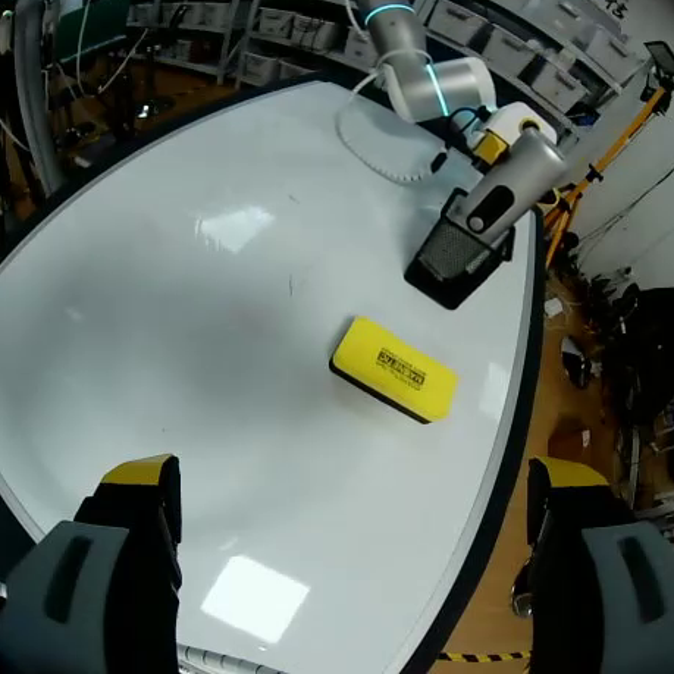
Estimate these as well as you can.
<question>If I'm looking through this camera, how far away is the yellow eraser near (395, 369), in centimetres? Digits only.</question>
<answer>27</answer>
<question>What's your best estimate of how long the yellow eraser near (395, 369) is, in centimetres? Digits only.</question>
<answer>12</answer>
